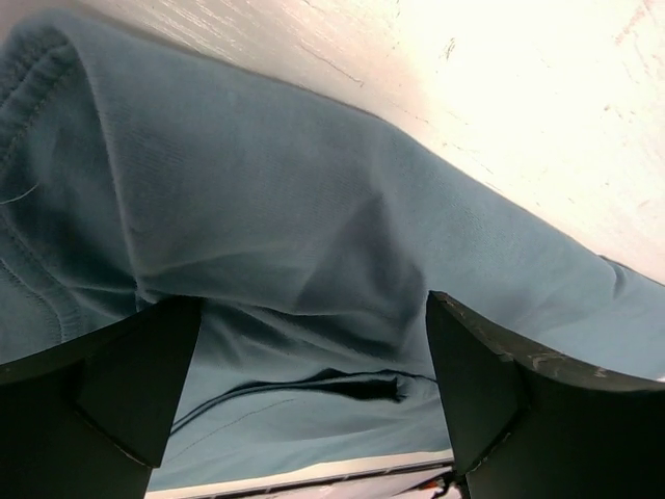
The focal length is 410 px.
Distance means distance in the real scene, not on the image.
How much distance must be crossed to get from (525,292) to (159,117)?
7.90 inches

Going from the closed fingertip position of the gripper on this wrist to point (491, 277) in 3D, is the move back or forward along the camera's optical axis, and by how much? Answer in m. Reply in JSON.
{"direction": "forward", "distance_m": 0.045}

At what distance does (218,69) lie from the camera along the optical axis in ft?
0.31

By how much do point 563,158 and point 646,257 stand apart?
0.15m

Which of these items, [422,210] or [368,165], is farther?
[422,210]

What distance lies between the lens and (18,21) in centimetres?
7.9

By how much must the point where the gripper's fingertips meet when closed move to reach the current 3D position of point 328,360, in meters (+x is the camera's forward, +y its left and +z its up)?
(0.032, -0.007, -0.031)

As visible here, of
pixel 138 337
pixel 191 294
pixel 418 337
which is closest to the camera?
pixel 138 337

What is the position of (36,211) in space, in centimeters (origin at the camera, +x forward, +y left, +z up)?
(10.6, 7.6, 1.1)

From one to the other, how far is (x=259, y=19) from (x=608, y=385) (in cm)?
9.9

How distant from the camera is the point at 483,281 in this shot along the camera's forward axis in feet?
0.64

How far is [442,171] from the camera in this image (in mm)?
140

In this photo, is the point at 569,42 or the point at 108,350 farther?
the point at 569,42

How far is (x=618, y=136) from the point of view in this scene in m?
0.16

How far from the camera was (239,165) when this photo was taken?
4.12 inches

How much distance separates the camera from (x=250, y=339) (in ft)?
0.52

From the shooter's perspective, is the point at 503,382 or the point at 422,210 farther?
the point at 422,210

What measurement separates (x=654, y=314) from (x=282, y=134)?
1.159 feet

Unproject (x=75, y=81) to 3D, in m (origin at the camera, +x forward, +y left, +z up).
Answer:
(0.089, 0.055, 0.038)

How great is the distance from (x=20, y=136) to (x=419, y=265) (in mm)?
132

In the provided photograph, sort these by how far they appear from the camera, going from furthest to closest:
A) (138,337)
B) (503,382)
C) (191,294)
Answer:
(191,294)
(138,337)
(503,382)

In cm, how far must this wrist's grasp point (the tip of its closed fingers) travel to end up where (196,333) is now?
4.4

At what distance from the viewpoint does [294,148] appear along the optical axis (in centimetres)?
10.9

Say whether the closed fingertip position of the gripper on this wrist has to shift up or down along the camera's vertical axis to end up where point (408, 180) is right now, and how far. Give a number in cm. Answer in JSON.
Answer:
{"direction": "up", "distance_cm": 4.1}

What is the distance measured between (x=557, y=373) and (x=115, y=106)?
0.10 meters

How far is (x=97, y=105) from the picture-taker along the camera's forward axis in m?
0.09

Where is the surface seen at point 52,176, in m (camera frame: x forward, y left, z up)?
(0.101, 0.068, 0.019)
